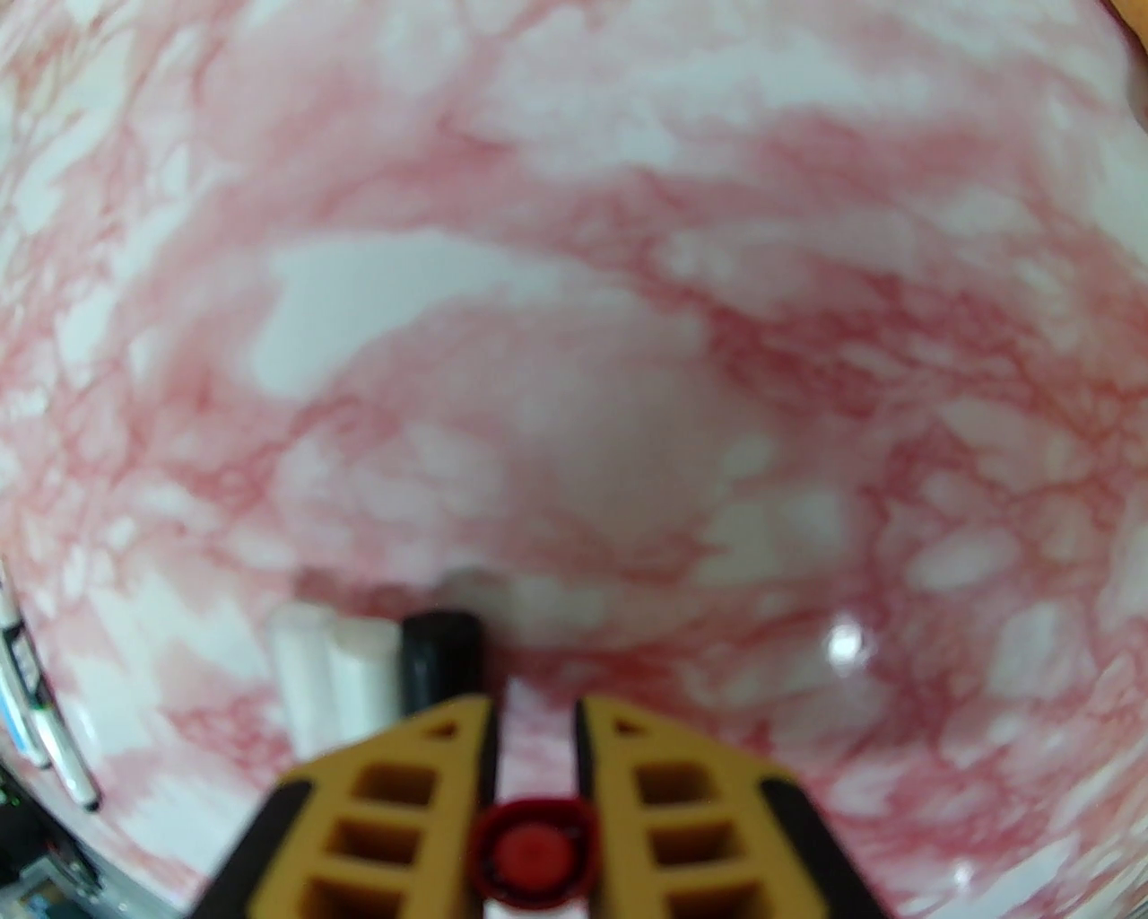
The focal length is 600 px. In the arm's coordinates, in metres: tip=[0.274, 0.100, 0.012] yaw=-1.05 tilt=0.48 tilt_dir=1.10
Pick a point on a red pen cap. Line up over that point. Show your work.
Red pen cap: pixel (535, 848)
Going straight down, the gripper lands at: (571, 693)
Offset right in the image: about 0.007 m, after correcting for the viewing angle (in raw pixels, the point is left of the landing spot)
Offset up in the image: about 0.004 m
Image right, in the arm's axes = (cos(yaw), sin(yaw)) = (cos(-1.05), sin(-1.05)) = (0.498, -0.867)
Image up, in the arm's axes = (-sin(yaw), cos(yaw)) = (0.867, 0.498)
Move = offset right * image right + offset up * image up = 0.007 * (0.498, -0.867) + 0.004 * (0.867, 0.498) = (0.007, -0.004) m
New position = tip + move = (0.274, 0.100) + (0.007, -0.004) = (0.281, 0.096) m
Length of the move = sqrt(0.007^2 + (-0.004)^2) = 0.008 m
Lined up to begin with (within 0.02 m)? 0.008 < 0.02, so yes
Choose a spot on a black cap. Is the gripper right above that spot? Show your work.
Black cap: pixel (439, 651)
Going straight down, the gripper lands at: (571, 693)
Offset right in the image: about -0.020 m
Offset up in the image: about 0.011 m
Image right, in the arm's axes = (cos(yaw), sin(yaw)) = (cos(-1.05), sin(-1.05)) = (0.498, -0.867)
Image up, in the arm's axes = (-sin(yaw), cos(yaw)) = (0.867, 0.498)
Move = offset right * image right + offset up * image up = -0.020 * (0.498, -0.867) + 0.011 * (0.867, 0.498) = (0.000, 0.023) m
New position = tip + move = (0.274, 0.100) + (0.000, 0.023) = (0.274, 0.123) m
Length of the move = sqrt(0.000^2 + 0.023^2) = 0.023 m
Lined up (within 0.02 m)? 0.023 >= 0.02, so no
